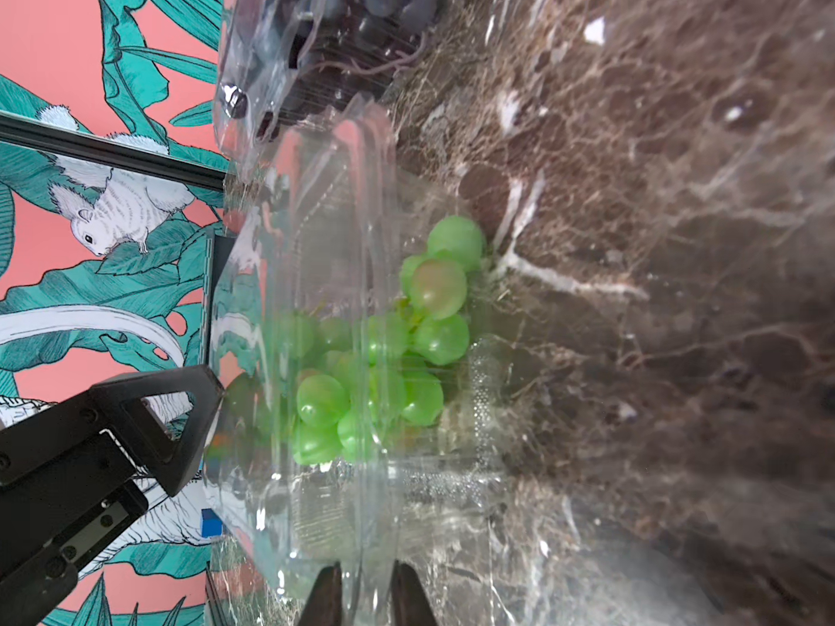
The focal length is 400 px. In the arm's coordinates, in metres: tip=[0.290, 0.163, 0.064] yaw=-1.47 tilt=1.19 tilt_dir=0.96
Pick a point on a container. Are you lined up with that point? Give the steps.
Container: pixel (306, 50)
Spot straight below the gripper: (527, 554)
Error right in the image ~ -0.037 m
Error up in the image ~ 0.173 m
Image right, in the arm's axes = (cos(yaw), sin(yaw)) = (cos(-1.47), sin(-1.47)) = (0.101, -0.995)
Image up, in the arm's axes = (-sin(yaw), cos(yaw)) = (0.995, 0.101)
Move = error right * image right + error up * image up = -0.037 * (0.101, -0.995) + 0.173 * (0.995, 0.101) = (0.168, 0.054) m
Target = tip + move = (0.290, 0.163) + (0.168, 0.054) = (0.458, 0.217) m
Length of the move = sqrt(0.168**2 + 0.054**2) = 0.176 m
Lined up (within 0.02 m)? 0.176 >= 0.02, so no
